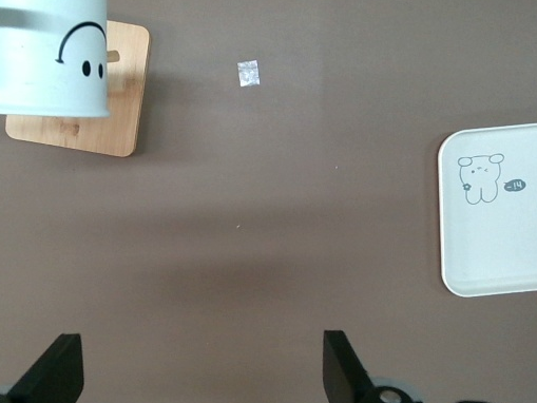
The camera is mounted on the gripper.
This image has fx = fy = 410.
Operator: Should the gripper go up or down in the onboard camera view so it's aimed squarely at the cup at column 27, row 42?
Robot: up
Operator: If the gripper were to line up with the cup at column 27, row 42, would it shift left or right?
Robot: left
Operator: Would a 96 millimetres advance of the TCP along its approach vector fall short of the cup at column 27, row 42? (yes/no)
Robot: no
